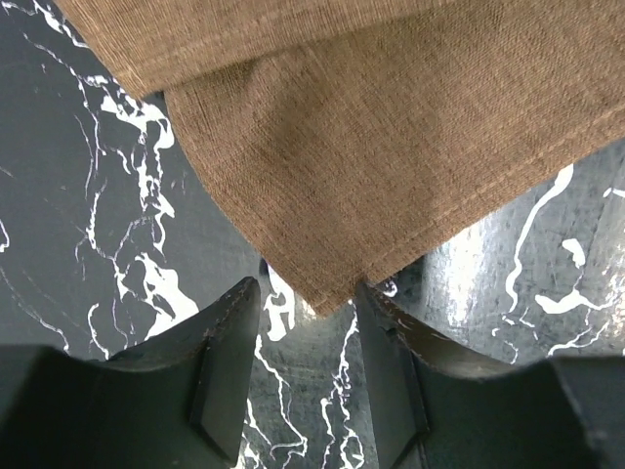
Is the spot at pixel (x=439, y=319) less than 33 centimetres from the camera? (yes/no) yes
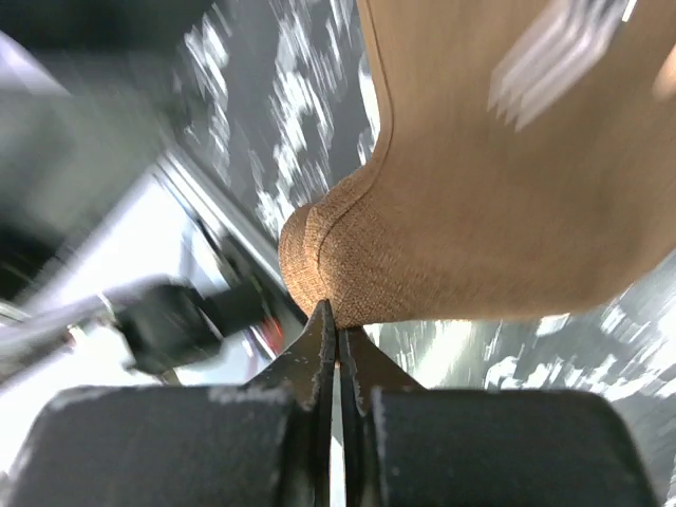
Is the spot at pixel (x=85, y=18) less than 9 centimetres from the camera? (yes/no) no
